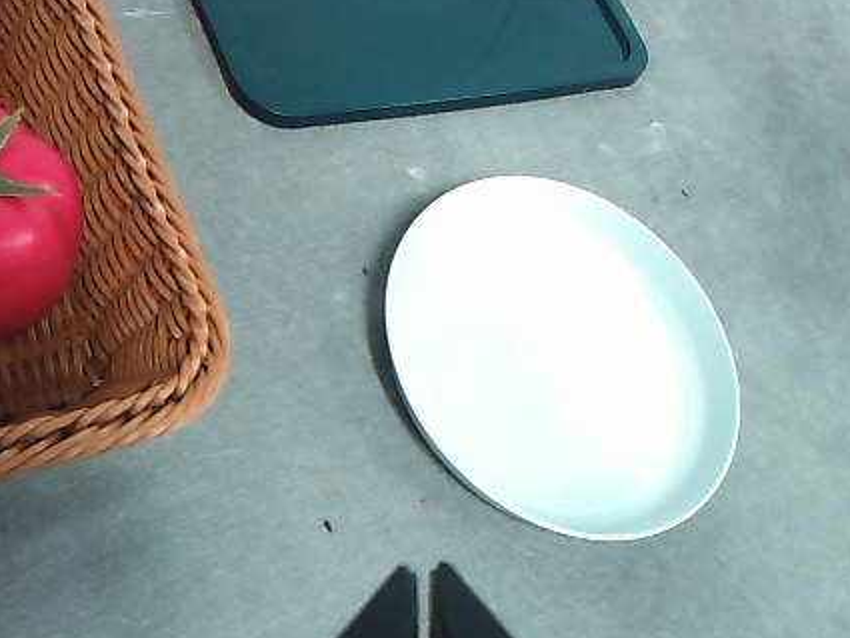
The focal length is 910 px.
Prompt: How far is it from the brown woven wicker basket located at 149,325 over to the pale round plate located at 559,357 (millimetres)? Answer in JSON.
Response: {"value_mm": 200}

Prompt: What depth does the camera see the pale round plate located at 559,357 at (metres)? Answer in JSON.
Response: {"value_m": 0.438}

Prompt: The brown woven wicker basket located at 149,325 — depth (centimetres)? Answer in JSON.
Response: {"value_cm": 32.2}

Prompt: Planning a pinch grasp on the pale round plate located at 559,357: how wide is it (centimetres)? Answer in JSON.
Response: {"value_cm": 18.9}

